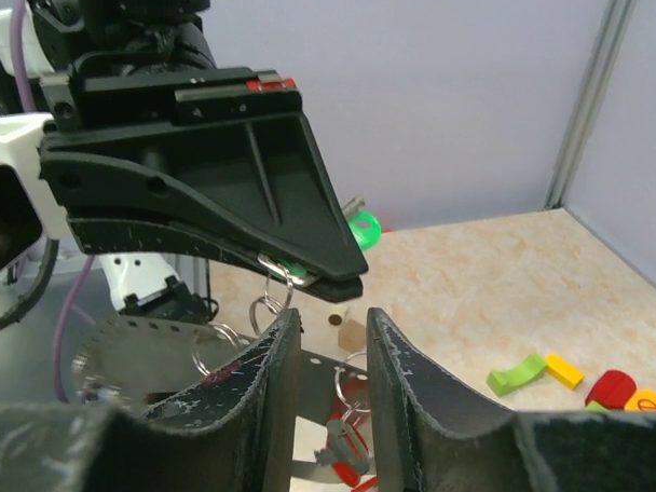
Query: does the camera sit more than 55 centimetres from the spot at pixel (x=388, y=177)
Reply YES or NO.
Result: YES.
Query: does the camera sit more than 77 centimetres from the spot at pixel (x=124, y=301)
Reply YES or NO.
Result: NO.
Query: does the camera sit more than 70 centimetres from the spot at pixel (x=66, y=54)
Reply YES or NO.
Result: NO.
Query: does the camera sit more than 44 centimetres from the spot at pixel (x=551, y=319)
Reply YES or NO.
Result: YES.
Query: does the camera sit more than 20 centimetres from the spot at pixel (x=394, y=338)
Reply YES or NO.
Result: NO.
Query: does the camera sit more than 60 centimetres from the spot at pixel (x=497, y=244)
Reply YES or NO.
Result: YES.
